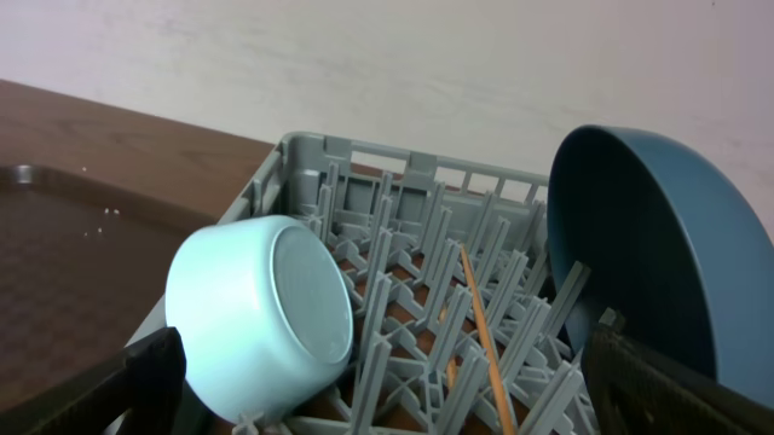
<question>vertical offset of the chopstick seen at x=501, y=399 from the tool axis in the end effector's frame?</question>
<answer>6.1 inches down</answer>
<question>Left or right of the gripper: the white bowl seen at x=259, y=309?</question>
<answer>left</answer>
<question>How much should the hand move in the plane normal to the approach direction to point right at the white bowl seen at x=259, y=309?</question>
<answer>2.3 inches left, then 1.7 inches down</answer>
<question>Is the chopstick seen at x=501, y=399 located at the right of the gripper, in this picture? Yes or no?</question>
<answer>yes</answer>
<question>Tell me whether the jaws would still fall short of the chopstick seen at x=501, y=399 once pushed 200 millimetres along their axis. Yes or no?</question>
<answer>no</answer>
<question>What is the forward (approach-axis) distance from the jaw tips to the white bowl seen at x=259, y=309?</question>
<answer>2.9 inches</answer>
